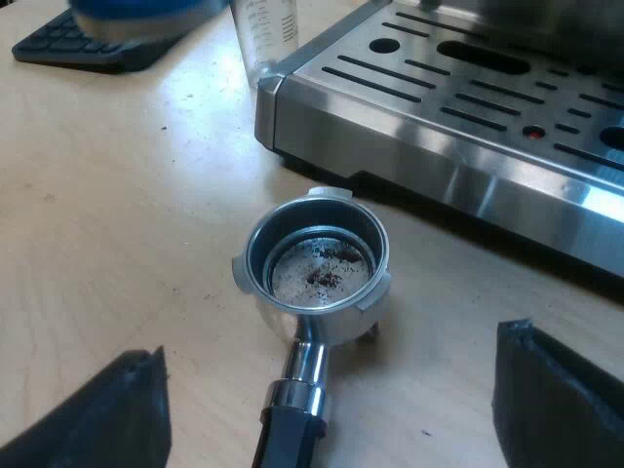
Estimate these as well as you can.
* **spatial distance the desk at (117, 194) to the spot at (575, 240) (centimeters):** 26.5
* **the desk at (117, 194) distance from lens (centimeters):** 37.5
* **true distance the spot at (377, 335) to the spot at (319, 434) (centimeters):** 7.3
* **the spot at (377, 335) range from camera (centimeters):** 28.7
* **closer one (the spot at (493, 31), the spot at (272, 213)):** spot at (272, 213)
